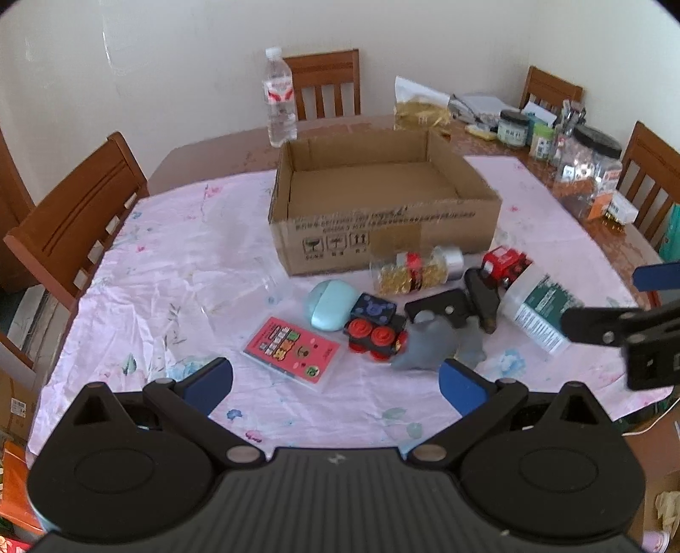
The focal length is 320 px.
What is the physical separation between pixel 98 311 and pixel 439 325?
0.41 meters

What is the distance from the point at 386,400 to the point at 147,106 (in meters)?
1.55

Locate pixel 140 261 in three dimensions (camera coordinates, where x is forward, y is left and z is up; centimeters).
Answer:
(39.1, 28.2, 3.5)

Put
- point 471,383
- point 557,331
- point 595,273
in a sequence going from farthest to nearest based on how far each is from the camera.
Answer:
point 595,273, point 557,331, point 471,383

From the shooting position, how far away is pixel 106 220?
52.3 cm

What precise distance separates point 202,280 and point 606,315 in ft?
1.24

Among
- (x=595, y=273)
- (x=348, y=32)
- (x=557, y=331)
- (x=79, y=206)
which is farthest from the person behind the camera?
(x=348, y=32)

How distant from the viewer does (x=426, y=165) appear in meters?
0.50

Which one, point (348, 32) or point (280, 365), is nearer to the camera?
point (280, 365)

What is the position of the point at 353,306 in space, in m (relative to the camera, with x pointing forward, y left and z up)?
(0.296, -0.015, -0.019)

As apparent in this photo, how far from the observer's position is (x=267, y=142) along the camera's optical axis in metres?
0.65

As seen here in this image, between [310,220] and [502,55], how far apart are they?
5.252 ft

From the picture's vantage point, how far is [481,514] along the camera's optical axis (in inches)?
1.62

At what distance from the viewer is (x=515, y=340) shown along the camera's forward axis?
0.27 metres

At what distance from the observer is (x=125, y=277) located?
0.37m

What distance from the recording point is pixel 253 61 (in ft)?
3.51

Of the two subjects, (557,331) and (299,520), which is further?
(557,331)

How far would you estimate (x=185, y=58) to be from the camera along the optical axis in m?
0.99

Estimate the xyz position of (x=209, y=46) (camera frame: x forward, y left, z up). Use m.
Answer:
(0.976, 0.540, 1.014)

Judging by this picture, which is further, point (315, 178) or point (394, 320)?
point (315, 178)

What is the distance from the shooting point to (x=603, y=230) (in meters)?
0.38

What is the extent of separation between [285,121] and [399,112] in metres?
0.25

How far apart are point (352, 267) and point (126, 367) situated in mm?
276
